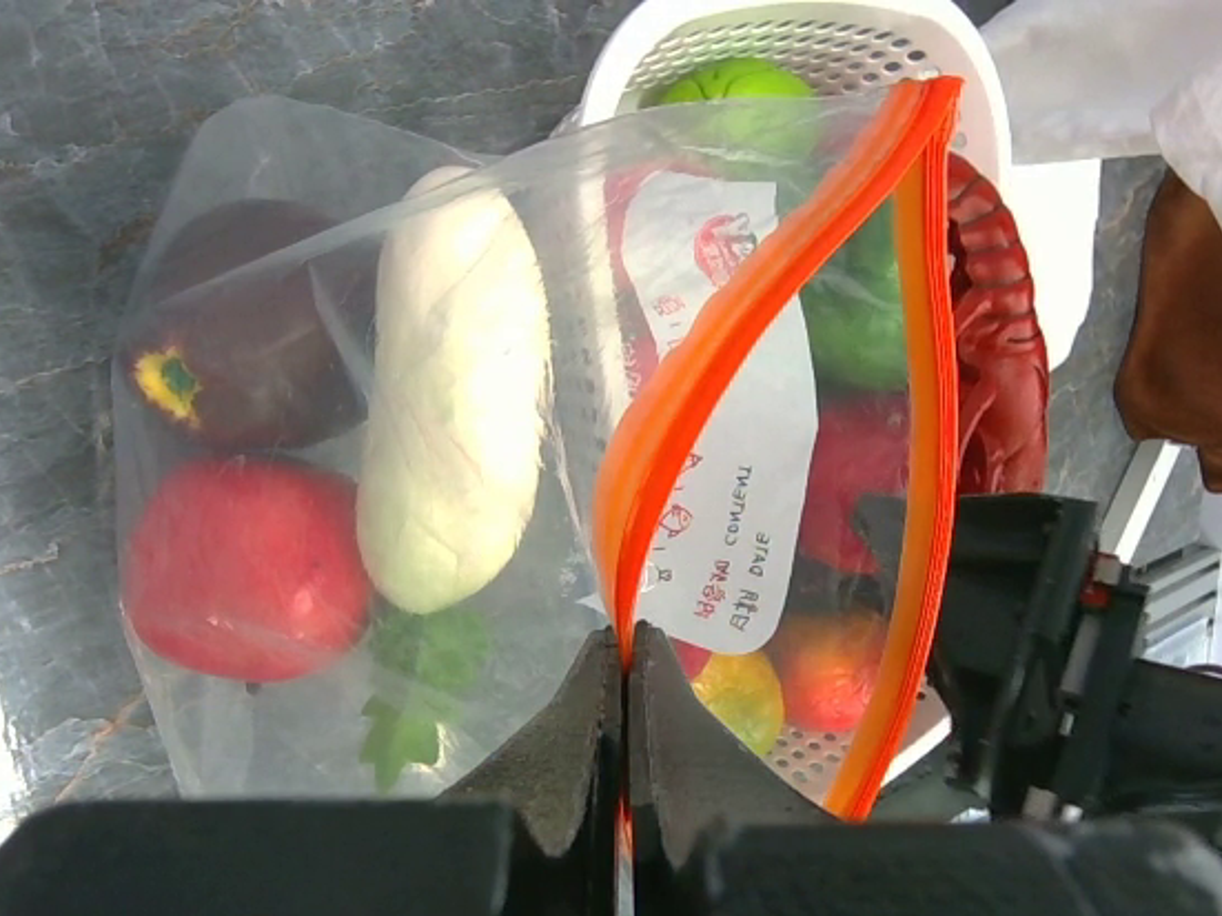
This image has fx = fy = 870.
[request] Please work out how wide the large red fruit near <247, 586> is. In centimeters, please.
[reply] approx. 8 cm
[request] How far from the camera would you say the large red fruit near <247, 586> is? In centimeters, please.
[reply] approx. 26 cm
